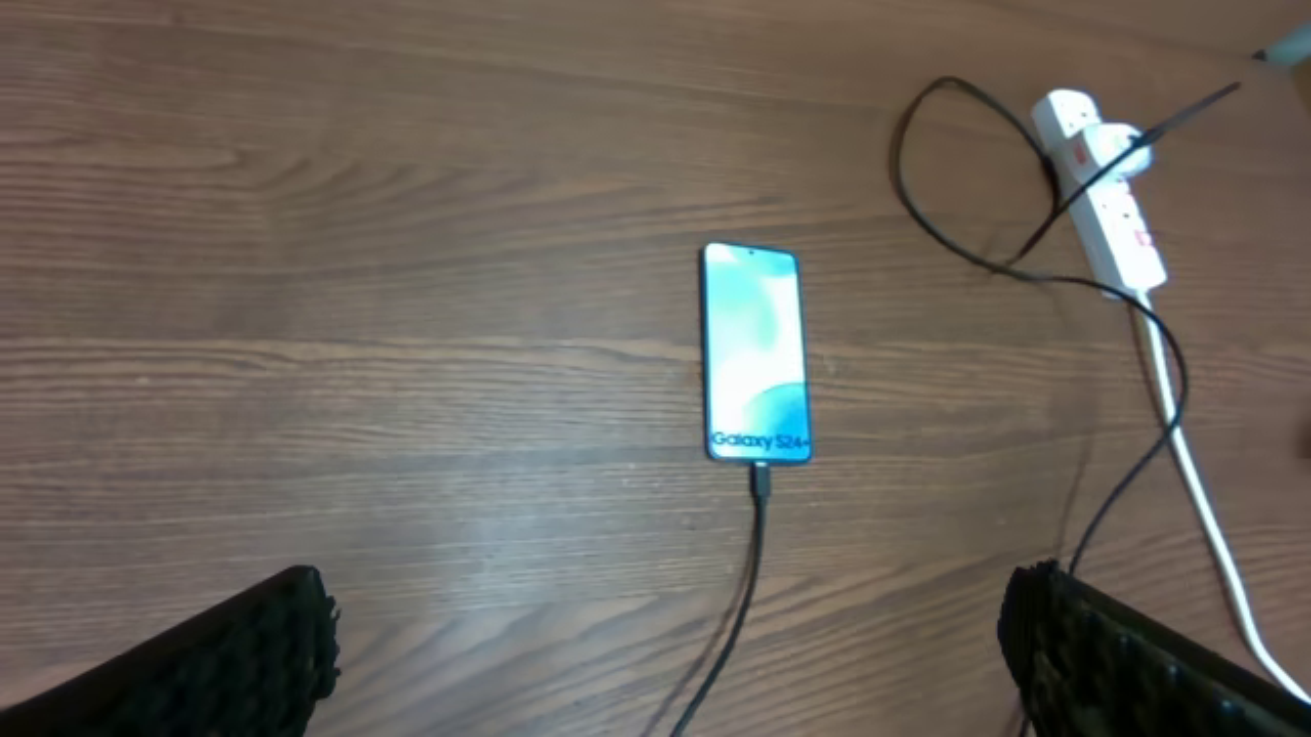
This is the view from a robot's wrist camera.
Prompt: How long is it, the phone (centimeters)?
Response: approx. 15.7cm

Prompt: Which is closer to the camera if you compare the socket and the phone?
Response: the phone

